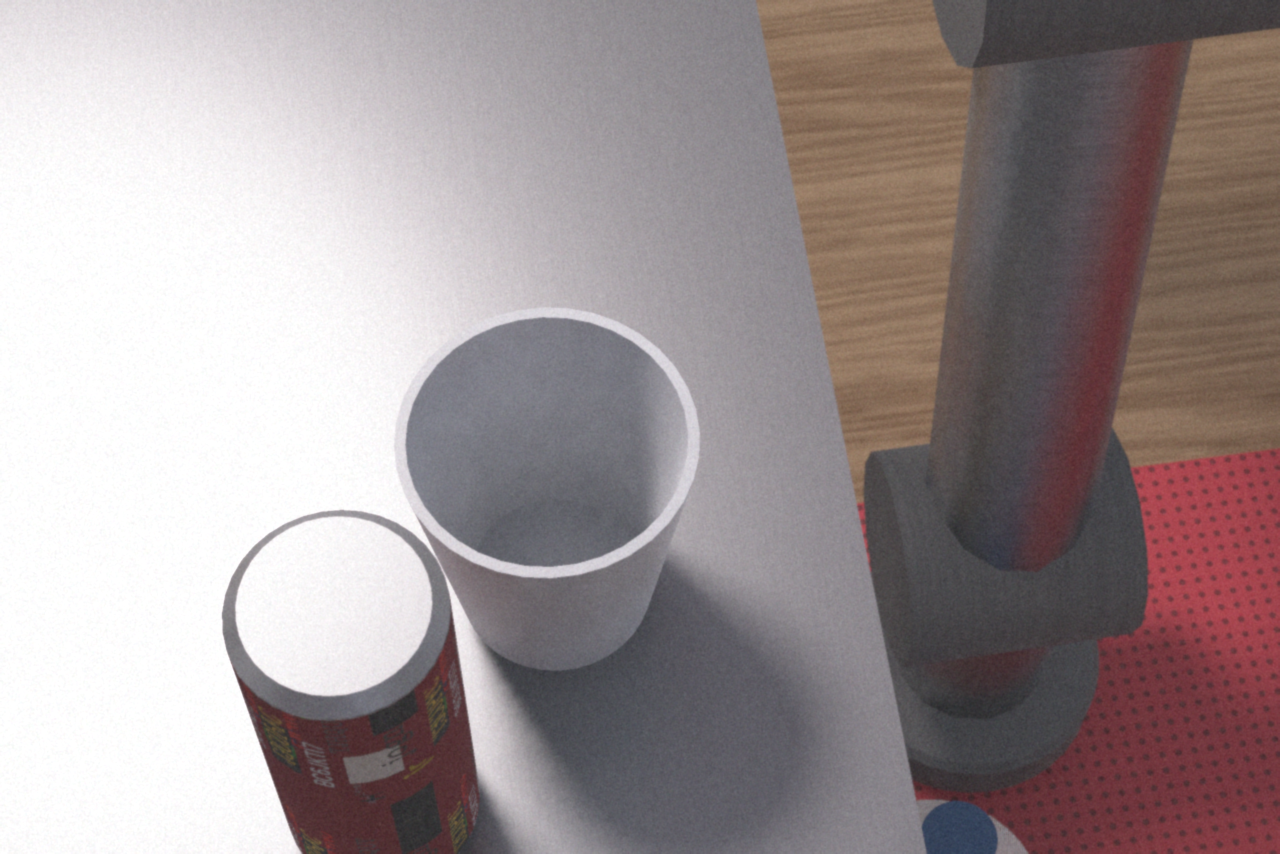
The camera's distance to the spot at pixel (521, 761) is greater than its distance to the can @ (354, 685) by 13 centimeters.
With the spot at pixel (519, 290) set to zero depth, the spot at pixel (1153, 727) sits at 55 centimeters.
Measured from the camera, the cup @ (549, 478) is 73 centimeters away.
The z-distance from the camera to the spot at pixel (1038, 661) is 125 centimeters.
